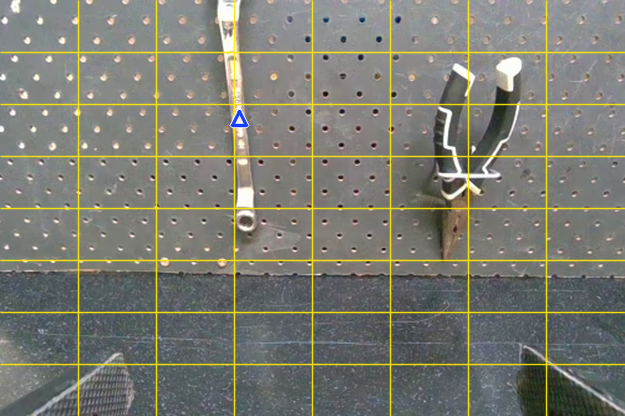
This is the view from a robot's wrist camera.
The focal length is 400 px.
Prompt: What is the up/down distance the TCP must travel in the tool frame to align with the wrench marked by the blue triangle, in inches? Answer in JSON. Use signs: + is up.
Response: {"up_in": 0.4}

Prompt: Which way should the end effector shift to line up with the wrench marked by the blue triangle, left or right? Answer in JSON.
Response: {"answer": "left"}

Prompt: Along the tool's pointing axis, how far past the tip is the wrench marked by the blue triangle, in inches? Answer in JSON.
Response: {"answer_in": 9.1}

